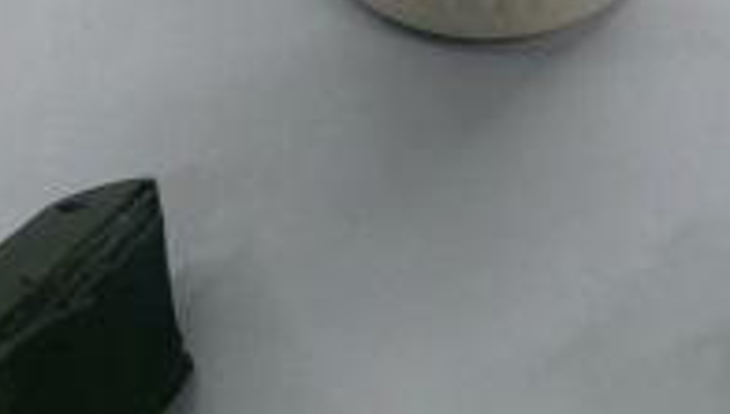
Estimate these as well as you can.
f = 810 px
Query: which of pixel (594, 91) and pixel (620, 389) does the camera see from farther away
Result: Pixel (594, 91)
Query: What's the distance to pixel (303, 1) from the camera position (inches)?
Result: 5.1 inches
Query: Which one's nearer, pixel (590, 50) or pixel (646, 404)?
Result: Pixel (646, 404)
